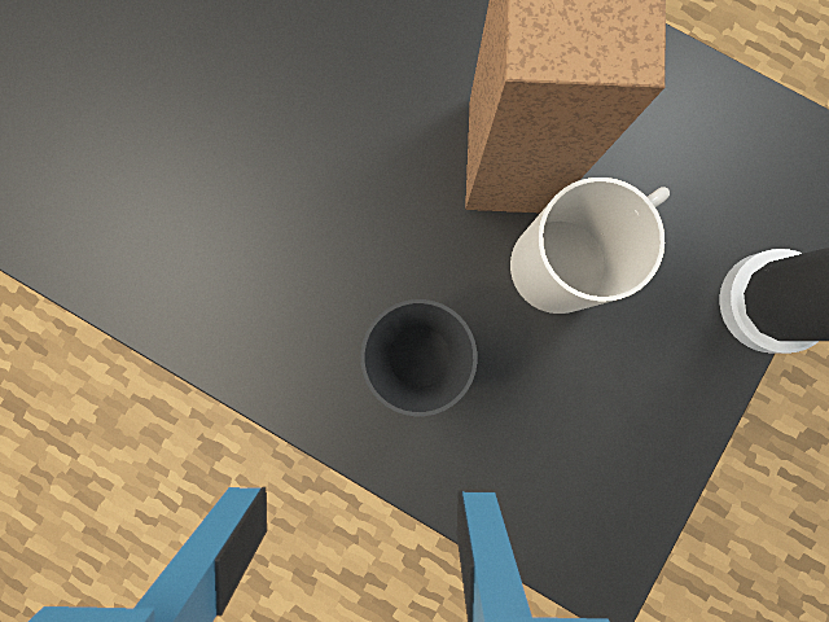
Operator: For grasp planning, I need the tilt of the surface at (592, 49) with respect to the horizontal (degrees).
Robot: About 0°.
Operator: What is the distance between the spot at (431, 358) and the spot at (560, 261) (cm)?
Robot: About 14.4 centimeters.
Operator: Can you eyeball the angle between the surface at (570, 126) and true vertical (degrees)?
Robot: About 0°.
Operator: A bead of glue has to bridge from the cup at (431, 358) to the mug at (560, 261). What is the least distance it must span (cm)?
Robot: About 6.4 centimeters.
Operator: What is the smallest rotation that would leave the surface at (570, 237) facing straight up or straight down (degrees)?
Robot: About 0°.
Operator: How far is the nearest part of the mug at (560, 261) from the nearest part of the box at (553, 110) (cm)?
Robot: About 0.6 centimeters.
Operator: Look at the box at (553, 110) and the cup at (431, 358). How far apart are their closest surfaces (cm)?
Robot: About 9.7 centimeters.
